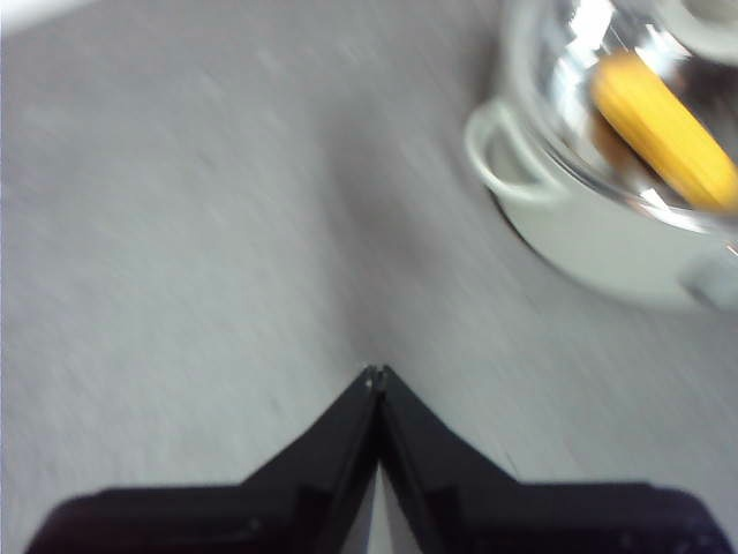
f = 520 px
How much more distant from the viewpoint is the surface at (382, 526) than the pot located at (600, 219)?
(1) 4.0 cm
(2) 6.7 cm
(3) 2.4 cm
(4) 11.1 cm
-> (2)
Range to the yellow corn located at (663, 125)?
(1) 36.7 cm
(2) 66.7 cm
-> (1)
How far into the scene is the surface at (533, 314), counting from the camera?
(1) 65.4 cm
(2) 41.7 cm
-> (2)
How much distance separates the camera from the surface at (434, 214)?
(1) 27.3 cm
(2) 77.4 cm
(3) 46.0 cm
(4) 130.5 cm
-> (3)
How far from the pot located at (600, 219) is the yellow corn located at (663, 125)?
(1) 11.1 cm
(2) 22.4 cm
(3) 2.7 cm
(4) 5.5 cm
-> (1)
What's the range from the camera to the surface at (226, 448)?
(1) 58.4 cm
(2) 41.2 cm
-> (2)
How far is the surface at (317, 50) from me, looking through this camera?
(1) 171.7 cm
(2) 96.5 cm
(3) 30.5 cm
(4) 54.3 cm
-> (4)
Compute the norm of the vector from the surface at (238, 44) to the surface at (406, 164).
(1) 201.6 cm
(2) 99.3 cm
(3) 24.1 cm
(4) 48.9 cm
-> (3)
